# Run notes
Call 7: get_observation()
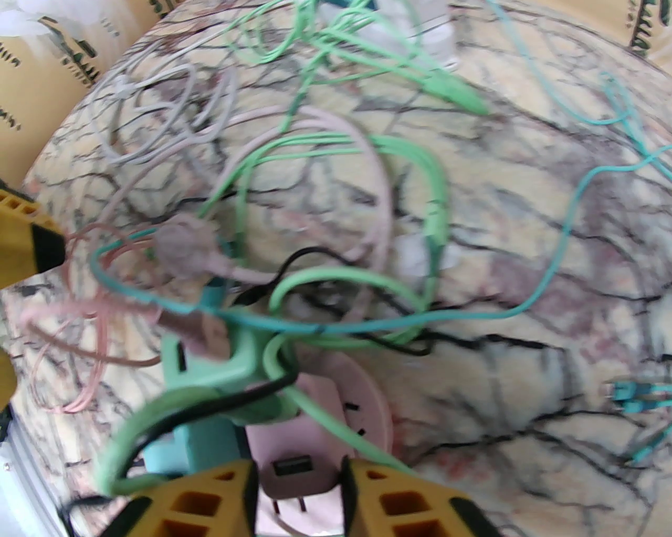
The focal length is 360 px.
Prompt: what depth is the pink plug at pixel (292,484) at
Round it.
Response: It's 4 inches away.

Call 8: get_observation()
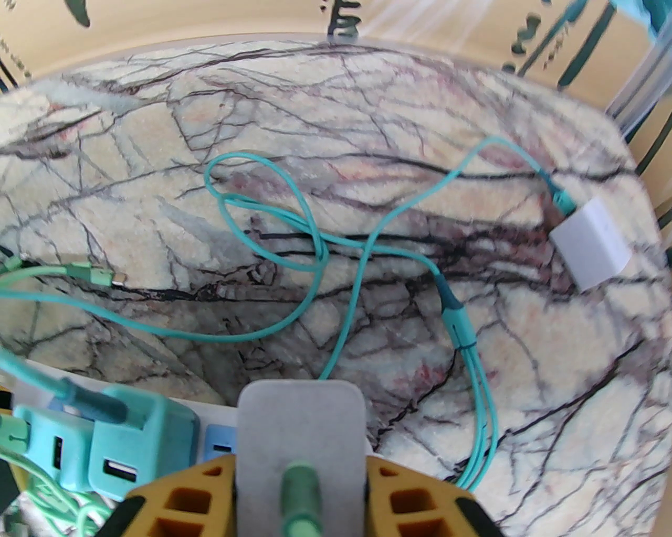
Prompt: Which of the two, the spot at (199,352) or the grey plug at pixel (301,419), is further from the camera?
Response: The spot at (199,352) is farther.

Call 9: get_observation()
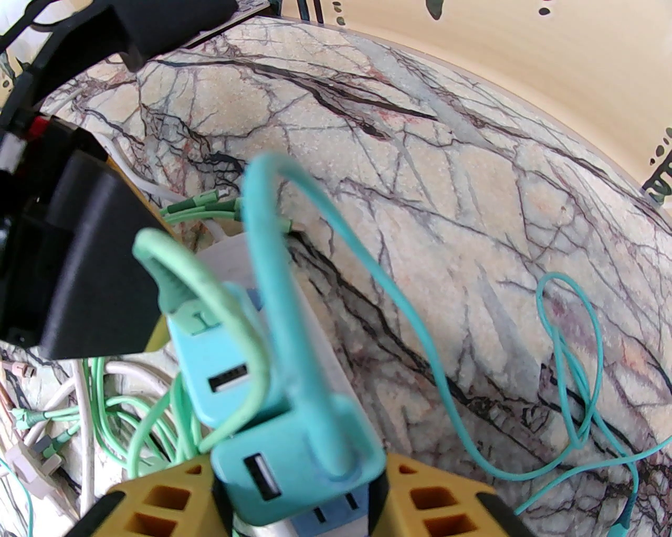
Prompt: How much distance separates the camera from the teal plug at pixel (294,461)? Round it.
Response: The camera is 3 inches from the teal plug at pixel (294,461).

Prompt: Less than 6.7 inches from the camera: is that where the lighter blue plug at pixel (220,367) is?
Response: yep

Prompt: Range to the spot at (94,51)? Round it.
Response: Its depth is about 3 inches.

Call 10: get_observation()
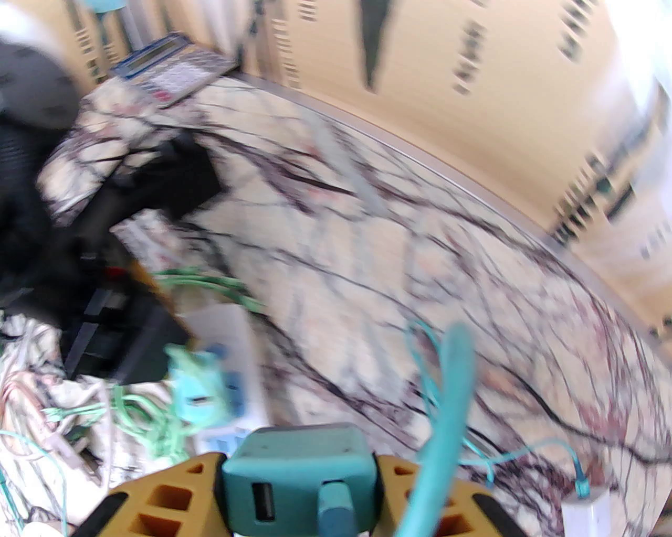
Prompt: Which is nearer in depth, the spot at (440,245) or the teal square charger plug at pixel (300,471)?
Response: The nearer one is the teal square charger plug at pixel (300,471).

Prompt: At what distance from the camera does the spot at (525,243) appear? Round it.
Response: It's 12 inches away.

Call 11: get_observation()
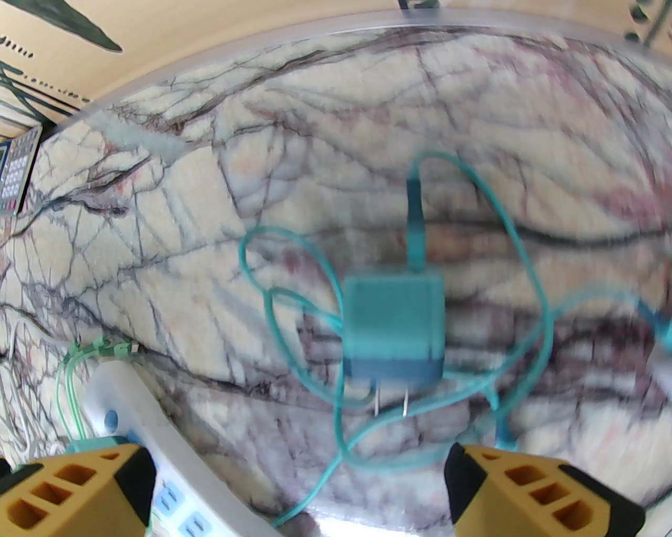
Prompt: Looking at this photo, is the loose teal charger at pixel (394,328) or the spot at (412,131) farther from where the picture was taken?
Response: The spot at (412,131) sits farther back.

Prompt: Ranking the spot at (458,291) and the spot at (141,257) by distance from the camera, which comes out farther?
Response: The spot at (141,257), it's more distant.

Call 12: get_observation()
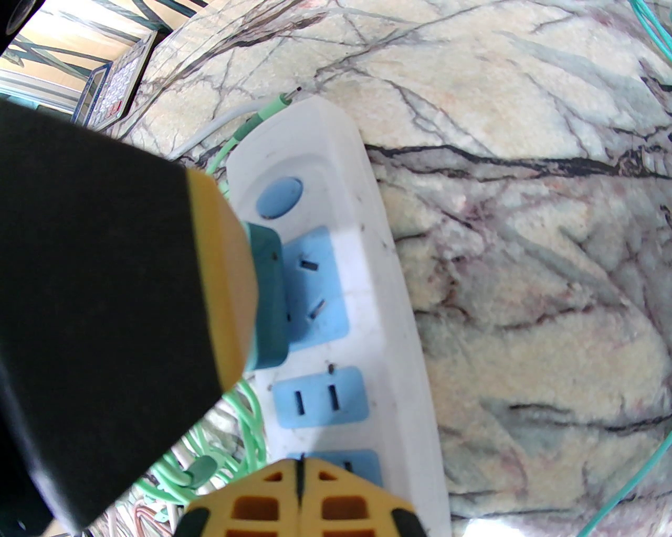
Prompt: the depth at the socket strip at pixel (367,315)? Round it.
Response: Around 4 inches.

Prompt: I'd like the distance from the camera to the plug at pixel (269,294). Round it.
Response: It's about 4 inches away.

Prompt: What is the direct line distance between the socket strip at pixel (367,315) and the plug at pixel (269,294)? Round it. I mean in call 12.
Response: I get 1 inch.

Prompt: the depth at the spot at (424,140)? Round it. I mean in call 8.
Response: Depth: 9 inches.

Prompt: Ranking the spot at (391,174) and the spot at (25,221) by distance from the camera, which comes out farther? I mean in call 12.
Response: Probably the spot at (391,174).

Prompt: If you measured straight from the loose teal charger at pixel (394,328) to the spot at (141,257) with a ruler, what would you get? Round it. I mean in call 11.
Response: Around 7 inches.

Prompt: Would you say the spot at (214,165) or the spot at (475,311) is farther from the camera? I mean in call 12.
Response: The spot at (214,165), it's more distant.

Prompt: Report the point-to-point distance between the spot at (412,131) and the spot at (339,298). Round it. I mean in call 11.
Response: The distance is about 4 inches.

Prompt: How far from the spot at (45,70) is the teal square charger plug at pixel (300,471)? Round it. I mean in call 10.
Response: It comes to 6 inches.

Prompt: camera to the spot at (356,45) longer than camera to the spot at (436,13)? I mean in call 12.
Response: yep

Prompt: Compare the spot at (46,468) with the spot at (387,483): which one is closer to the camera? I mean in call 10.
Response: The spot at (387,483), I think.

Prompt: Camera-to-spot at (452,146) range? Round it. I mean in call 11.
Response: The spot at (452,146) sits about 6 inches away.

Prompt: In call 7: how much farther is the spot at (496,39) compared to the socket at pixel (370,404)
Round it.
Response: Depth difference is 3 inches.

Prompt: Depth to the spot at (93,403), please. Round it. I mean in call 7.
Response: 9 inches.

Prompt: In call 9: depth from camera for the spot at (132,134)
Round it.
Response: 11 inches, roughly.

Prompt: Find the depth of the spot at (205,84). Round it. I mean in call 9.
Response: 11 inches from the camera.

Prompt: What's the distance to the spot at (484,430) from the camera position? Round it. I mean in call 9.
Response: Somewhere near 5 inches.

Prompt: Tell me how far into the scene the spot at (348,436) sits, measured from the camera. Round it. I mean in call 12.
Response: Roughly 3 inches.

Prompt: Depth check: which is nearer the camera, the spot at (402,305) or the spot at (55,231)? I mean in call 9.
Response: The spot at (55,231) is nearer the lens.

